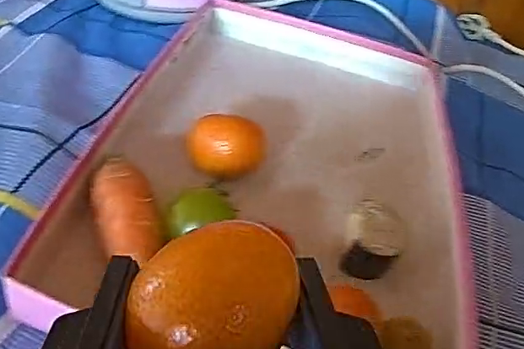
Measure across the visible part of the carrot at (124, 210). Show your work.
Actual size ≈ 2.7 cm
Edges: (94, 220), (154, 202)
Size in pixels = √((154 − 94)² + (220 − 202)²) = 63 px
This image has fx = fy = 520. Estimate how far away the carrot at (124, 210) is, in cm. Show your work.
Depth = focal length × actual size / size in pixels = 520 × 2.7 / 63 = 22.3 cm
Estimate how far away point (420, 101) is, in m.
0.376
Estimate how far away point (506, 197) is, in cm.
32.0
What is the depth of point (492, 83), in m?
0.428
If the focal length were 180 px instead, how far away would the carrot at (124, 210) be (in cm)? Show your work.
Depth = focal length × actual size / size in pixels = 180 × 2.7 / 63 = 7.7 cm
